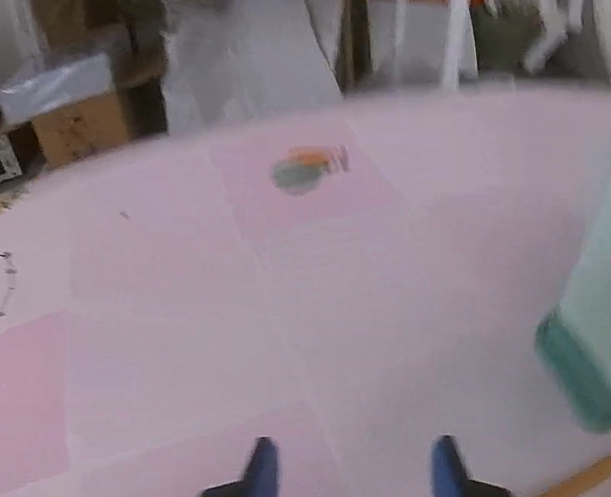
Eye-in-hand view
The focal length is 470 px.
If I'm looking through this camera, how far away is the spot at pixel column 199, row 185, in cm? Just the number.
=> 29.2
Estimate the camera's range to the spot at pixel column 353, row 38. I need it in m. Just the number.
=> 1.386
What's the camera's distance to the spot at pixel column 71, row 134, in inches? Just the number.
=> 39.4
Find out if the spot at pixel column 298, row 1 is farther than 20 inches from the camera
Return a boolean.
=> true
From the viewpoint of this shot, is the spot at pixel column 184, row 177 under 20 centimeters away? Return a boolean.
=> false
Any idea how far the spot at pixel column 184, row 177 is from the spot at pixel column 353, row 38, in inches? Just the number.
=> 50.1
